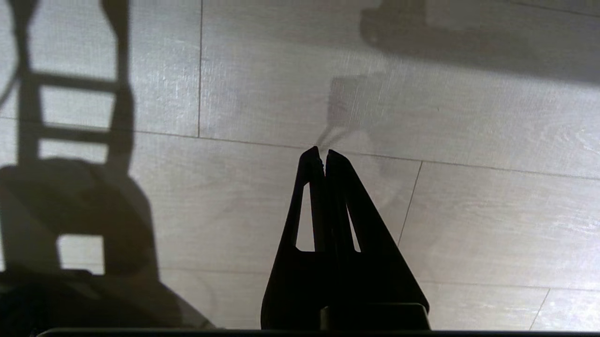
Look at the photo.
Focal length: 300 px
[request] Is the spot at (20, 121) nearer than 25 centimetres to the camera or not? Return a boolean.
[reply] False
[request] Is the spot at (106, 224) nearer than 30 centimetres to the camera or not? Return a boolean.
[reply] False
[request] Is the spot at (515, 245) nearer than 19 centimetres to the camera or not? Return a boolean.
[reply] False
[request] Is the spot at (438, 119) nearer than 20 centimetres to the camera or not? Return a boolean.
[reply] False
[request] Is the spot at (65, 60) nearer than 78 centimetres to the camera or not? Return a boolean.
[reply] True
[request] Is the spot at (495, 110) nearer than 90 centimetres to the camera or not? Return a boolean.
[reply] True
